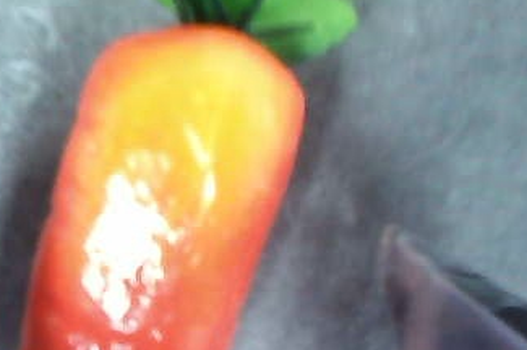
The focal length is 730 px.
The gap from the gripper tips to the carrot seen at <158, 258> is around 1.8 cm.
